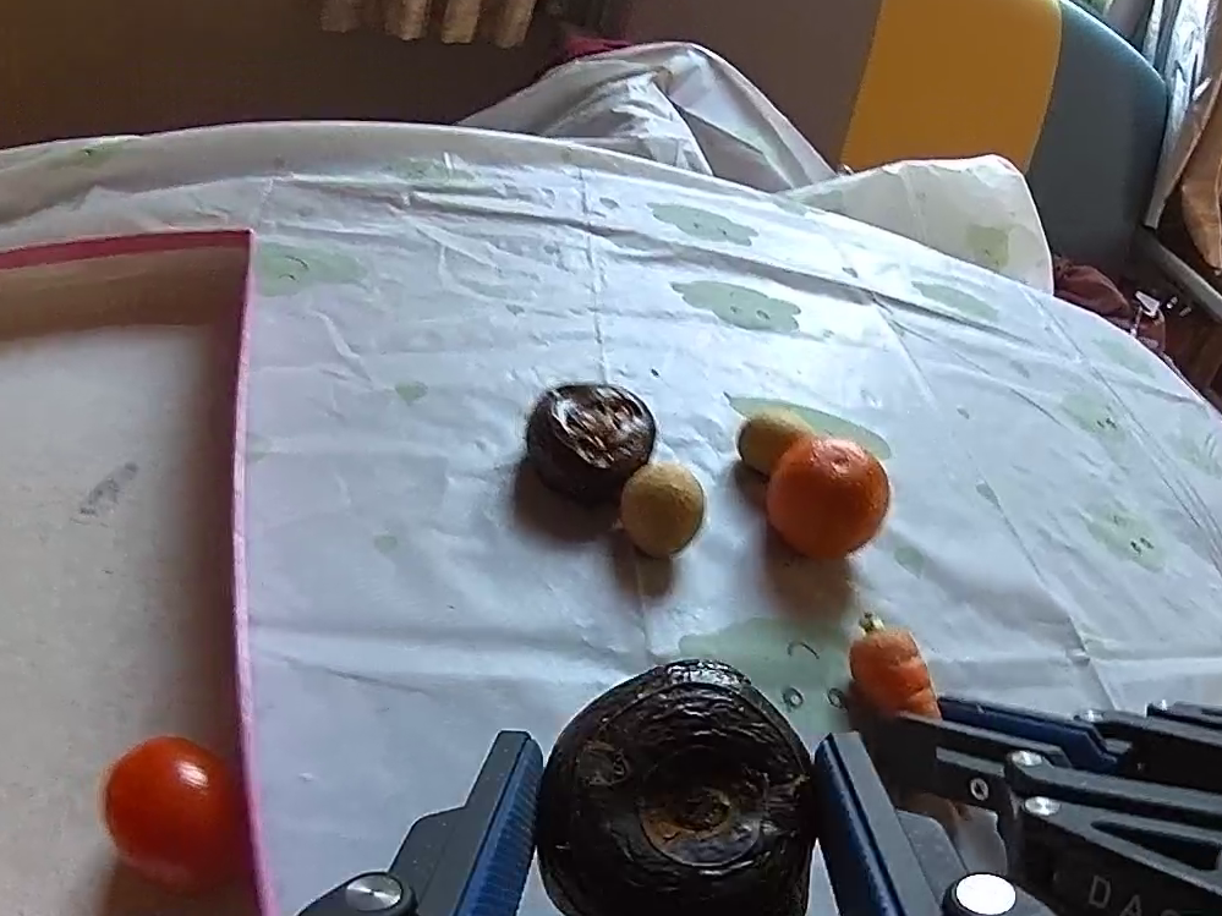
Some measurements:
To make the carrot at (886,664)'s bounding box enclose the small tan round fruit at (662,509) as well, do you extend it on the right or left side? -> left
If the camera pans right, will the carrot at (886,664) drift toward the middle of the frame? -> yes
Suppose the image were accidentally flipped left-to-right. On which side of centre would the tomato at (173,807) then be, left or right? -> right
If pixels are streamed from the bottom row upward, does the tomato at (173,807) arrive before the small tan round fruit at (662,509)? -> yes
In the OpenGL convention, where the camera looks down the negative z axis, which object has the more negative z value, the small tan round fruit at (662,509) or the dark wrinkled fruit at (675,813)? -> the small tan round fruit
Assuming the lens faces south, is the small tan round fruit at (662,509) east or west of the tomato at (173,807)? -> west
